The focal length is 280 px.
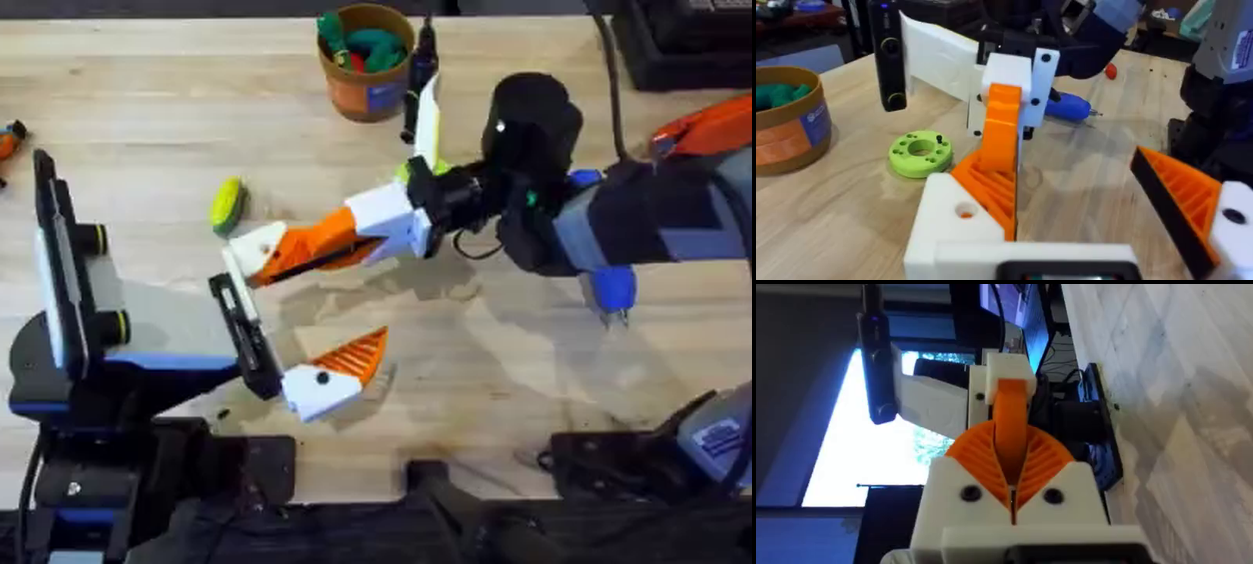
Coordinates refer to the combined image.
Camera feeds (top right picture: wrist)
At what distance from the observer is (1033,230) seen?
33.4 centimetres

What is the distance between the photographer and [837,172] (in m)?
0.385

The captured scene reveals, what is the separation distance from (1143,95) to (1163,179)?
568mm

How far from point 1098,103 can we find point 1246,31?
0.298 m

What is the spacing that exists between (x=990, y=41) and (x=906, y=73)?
11.9 cm

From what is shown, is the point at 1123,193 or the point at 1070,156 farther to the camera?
the point at 1070,156

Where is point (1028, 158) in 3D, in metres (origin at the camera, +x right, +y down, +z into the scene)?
(0.041, 0.024, 0.437)

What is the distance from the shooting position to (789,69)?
41.0 centimetres

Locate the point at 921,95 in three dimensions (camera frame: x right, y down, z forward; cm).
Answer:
(-16.3, -9.5, 56.8)

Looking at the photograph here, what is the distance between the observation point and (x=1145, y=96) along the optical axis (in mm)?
637

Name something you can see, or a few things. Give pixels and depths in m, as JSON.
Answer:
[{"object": "bucket", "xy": [788, 127], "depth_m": 0.342}, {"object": "holder", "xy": [919, 162], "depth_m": 0.383}]

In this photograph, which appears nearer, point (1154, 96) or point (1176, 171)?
point (1176, 171)

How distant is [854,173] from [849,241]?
10.8 cm

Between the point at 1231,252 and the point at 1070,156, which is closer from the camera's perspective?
the point at 1231,252

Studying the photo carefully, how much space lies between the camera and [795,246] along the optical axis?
0.297 metres

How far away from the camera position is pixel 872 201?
1.149ft

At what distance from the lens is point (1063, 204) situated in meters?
0.369

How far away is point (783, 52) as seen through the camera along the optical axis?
54.71 inches
